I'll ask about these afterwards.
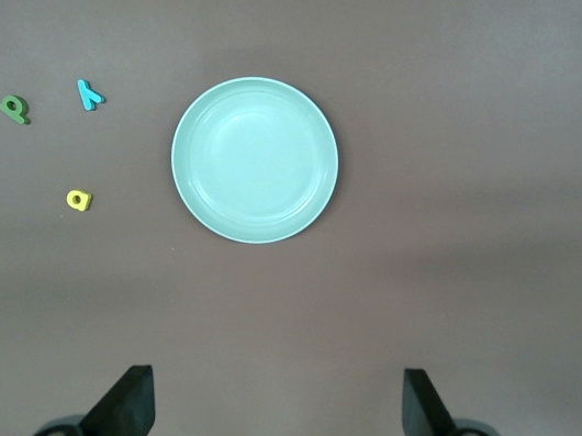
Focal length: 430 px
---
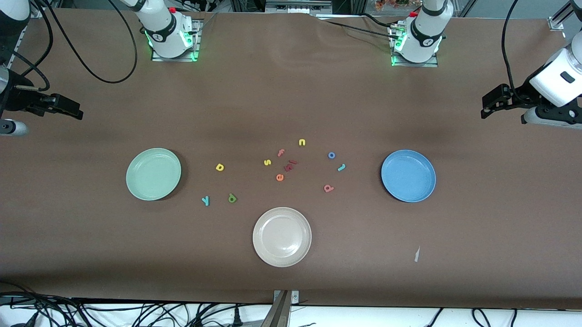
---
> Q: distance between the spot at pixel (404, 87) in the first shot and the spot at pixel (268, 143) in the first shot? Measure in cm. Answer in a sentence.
The spot at pixel (404, 87) in the first shot and the spot at pixel (268, 143) in the first shot sit about 17.8 cm from each other.
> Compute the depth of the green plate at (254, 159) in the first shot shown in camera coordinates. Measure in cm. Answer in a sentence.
As far as I can tell, the green plate at (254, 159) in the first shot shown is 53.2 cm from the camera.
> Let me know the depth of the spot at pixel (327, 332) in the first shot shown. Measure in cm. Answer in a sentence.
The camera is separated from the spot at pixel (327, 332) in the first shot shown by 59.3 cm.
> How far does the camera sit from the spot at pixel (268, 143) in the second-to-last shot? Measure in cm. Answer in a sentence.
The camera's distance to the spot at pixel (268, 143) in the second-to-last shot comes out to 52.6 cm.
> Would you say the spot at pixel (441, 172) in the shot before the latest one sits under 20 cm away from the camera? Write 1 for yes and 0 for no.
0
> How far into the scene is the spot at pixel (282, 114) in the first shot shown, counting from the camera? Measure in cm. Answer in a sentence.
As far as I can tell, the spot at pixel (282, 114) in the first shot shown is 51.5 cm from the camera.
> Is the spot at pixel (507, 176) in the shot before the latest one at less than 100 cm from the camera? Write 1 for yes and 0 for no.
1
